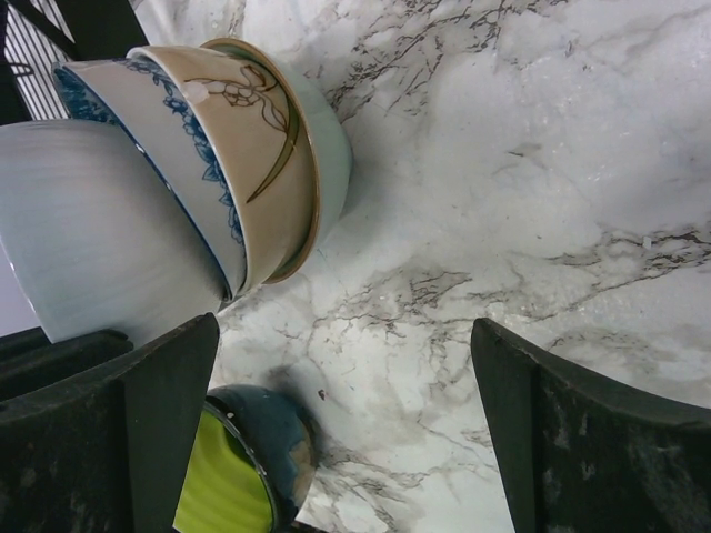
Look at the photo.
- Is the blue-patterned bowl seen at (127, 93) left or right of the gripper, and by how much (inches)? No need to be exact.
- left: 3 inches
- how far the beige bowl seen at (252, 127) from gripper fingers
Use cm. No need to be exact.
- 8 centimeters
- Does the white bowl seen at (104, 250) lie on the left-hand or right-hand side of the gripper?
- left
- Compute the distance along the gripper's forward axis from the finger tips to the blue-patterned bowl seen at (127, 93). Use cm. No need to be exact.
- 6 centimeters
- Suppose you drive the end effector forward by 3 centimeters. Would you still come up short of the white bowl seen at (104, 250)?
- no
